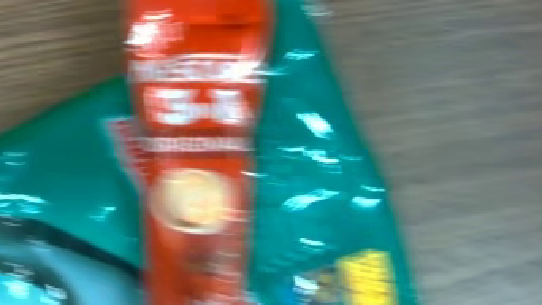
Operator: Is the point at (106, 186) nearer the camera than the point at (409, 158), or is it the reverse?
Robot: Between the point at (106, 186) and the point at (409, 158), the one more in the foreground is the point at (106, 186).
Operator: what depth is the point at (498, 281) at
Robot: The distance from the camera to the point at (498, 281) comes out to 19.6 cm.
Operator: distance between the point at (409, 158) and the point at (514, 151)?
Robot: Going straight from the point at (409, 158) to the point at (514, 151) covers 3.9 cm.
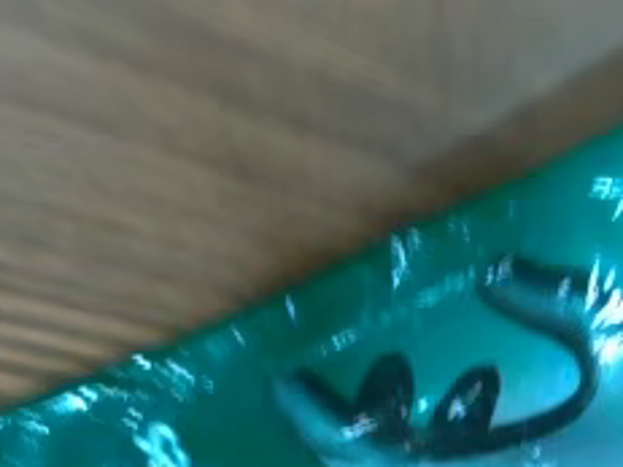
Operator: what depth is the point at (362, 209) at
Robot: The distance from the camera to the point at (362, 209) comes out to 19.2 cm.
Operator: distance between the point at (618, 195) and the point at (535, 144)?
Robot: Going straight from the point at (618, 195) to the point at (535, 144) covers 2.4 cm.
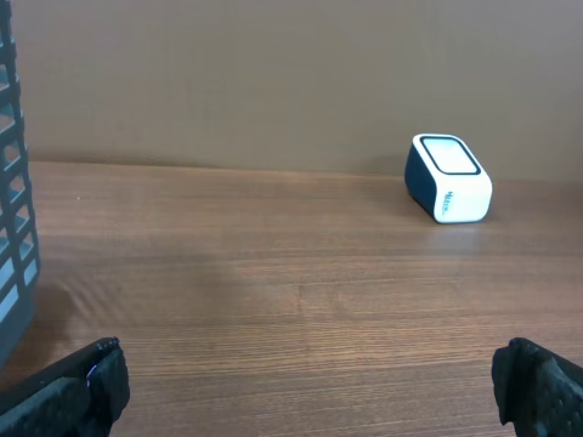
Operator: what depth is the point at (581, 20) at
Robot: The distance from the camera to the point at (581, 20) comes out to 55.7 cm.
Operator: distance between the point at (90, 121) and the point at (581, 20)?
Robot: Going straight from the point at (90, 121) to the point at (581, 20) covers 73.3 cm.
